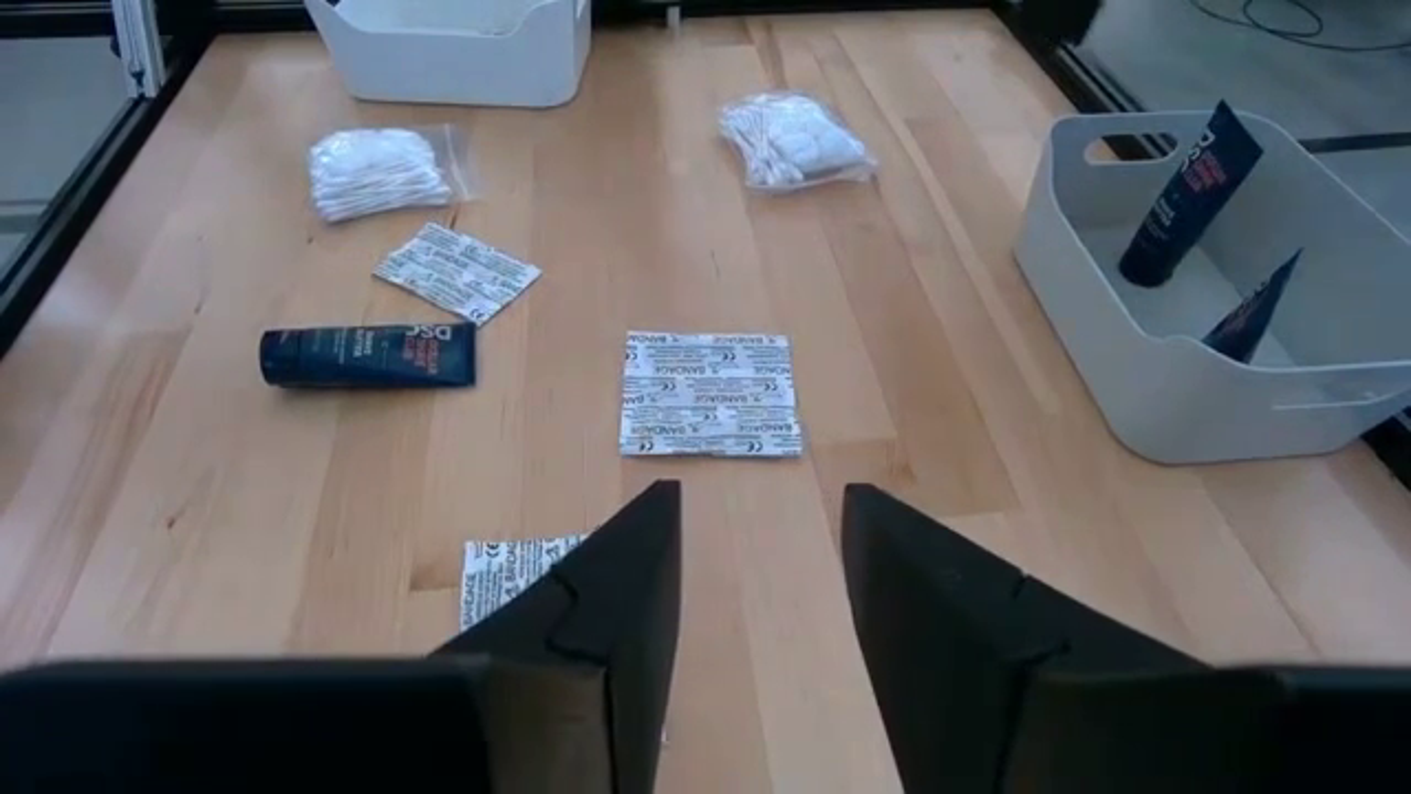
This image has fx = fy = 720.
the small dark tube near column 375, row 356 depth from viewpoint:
36.8 centimetres.
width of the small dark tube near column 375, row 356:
3.2 centimetres.
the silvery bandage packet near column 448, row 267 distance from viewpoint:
43.5 centimetres.
